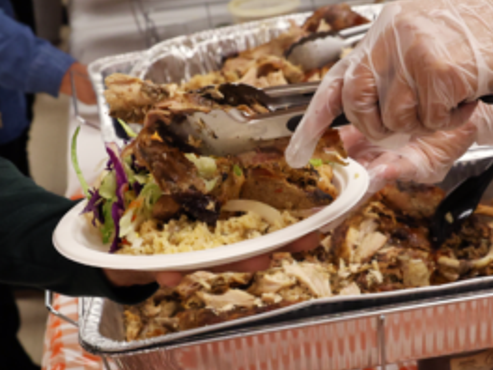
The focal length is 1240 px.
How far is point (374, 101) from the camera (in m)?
0.851
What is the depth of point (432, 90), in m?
0.813
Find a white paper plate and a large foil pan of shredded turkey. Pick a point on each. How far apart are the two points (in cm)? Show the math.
White paper plate: pixel (98, 255), depth ≈ 84.0 cm
Large foil pan of shredded turkey: pixel (398, 313), depth ≈ 98.3 cm
Offset across the image ≈ 22.0 cm
Depth offset = 98.3 - 84.0 = 14.3 cm
Total distance = √(offset across the image² + depth offset²) = √(22.0² + 14.3²) = 26.2 cm
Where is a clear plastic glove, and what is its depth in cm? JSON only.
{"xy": [426, 66], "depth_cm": 80.3}
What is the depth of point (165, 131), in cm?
92.1
